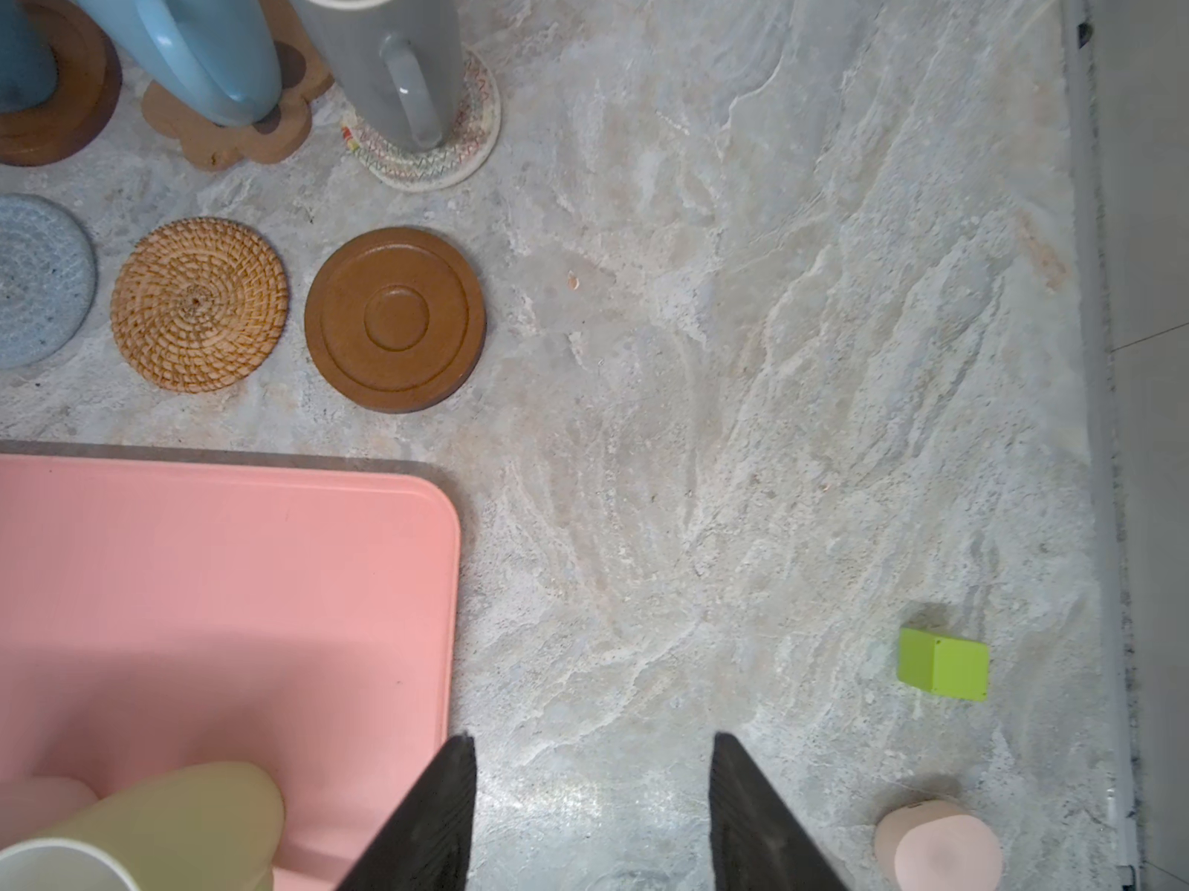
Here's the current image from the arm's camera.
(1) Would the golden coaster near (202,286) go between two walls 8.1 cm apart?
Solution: no
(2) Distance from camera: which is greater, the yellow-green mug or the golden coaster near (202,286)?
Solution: the golden coaster
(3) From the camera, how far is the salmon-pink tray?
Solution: about 29.3 cm
